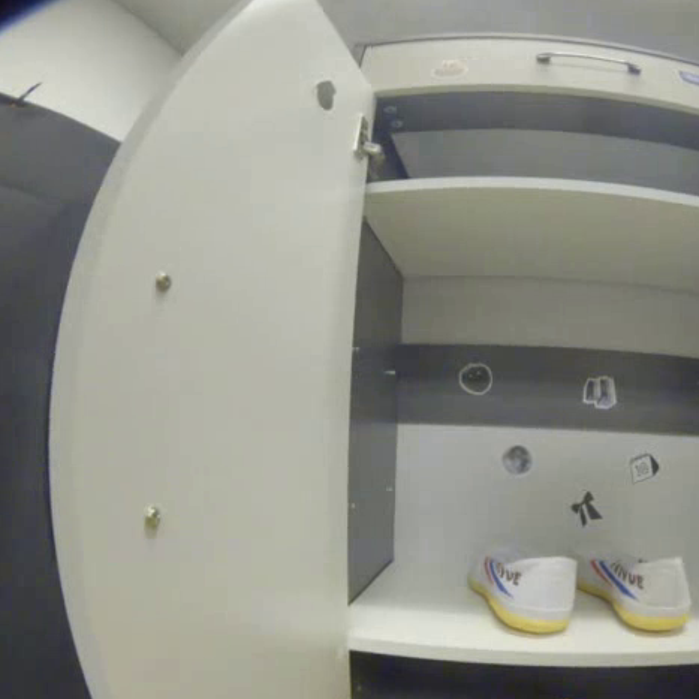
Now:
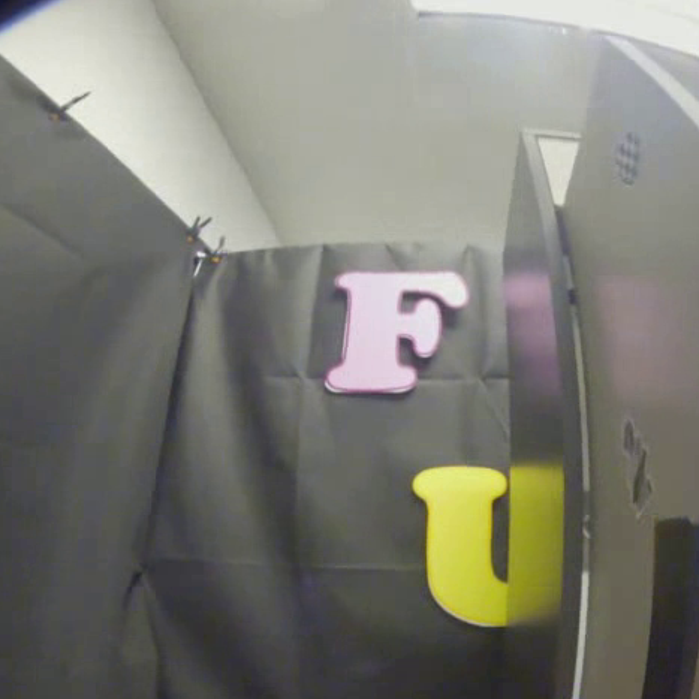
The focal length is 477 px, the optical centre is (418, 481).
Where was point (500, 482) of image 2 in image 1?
hidden
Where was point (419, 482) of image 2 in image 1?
hidden
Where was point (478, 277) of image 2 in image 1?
hidden
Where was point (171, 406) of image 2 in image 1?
hidden
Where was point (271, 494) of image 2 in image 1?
hidden
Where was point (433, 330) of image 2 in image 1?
hidden
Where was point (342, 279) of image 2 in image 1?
hidden
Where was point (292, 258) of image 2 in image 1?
hidden
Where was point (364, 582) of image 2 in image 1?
hidden
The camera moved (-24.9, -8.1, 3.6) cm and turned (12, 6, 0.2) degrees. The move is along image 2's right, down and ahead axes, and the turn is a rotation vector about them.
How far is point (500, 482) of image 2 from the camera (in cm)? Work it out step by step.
In image 1: hidden, so can't triangulate
Depth ≈ 88.4 cm
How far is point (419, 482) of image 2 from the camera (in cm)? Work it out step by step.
In image 1: hidden, so can't triangulate
Depth ≈ 91.1 cm
